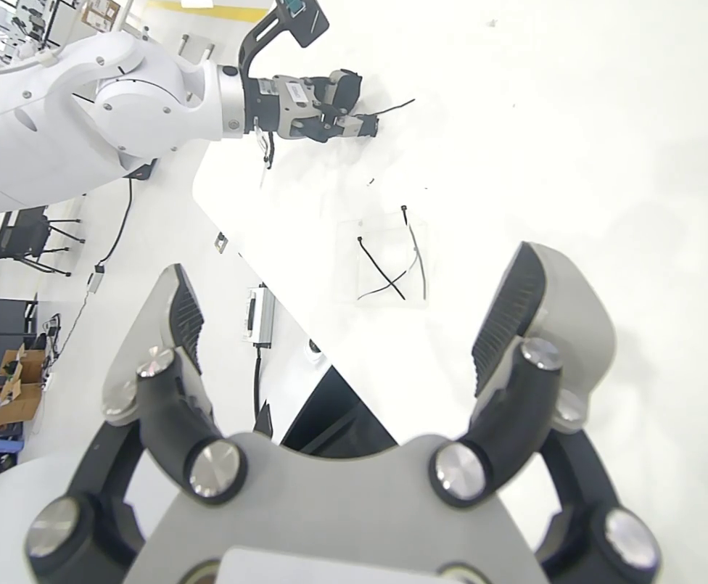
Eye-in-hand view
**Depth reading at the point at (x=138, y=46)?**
25.2 cm

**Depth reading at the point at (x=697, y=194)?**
22.0 cm

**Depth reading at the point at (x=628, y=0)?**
24.0 cm

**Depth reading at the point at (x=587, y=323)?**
8.3 cm

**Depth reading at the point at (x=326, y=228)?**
42.8 cm

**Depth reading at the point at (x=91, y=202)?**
364.1 cm

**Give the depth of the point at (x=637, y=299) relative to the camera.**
24.0 cm

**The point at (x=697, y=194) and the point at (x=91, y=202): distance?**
492.4 cm

